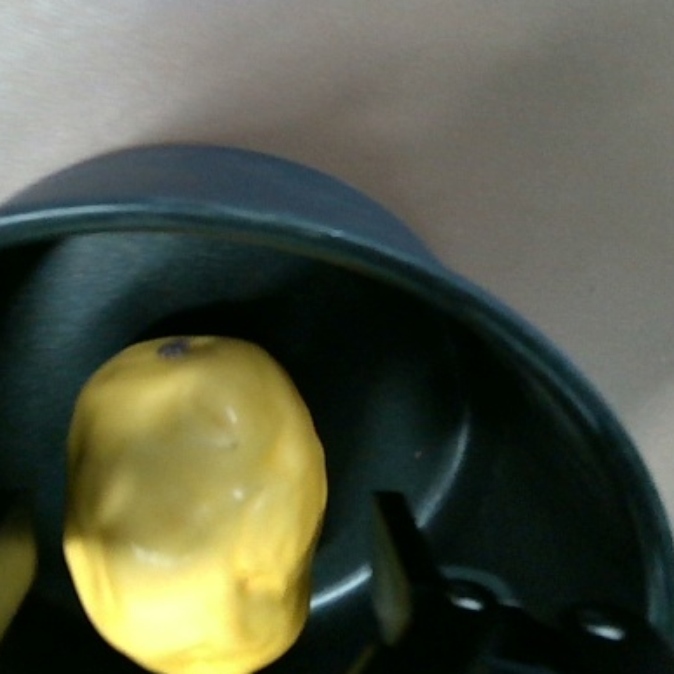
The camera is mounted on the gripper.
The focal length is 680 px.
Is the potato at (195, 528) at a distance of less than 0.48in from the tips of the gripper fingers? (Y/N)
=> N.
